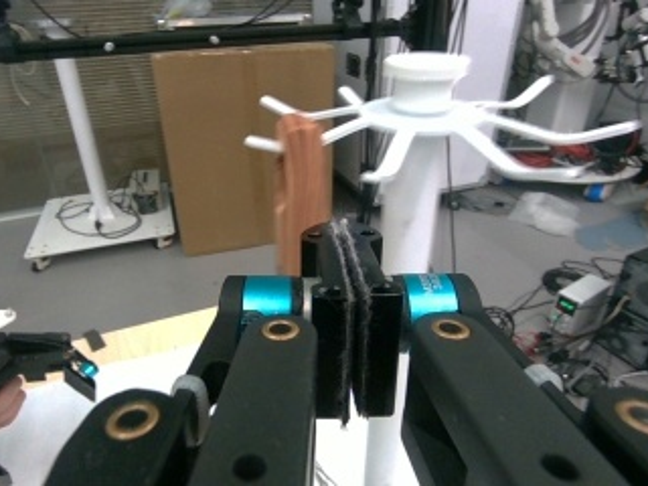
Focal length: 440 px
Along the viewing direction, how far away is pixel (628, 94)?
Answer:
9.2 feet
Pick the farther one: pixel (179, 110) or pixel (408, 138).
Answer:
pixel (179, 110)
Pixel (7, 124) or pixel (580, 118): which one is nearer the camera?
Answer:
pixel (7, 124)
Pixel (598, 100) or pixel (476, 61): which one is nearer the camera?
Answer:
pixel (476, 61)
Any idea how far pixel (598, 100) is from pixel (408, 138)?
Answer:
10.9 feet
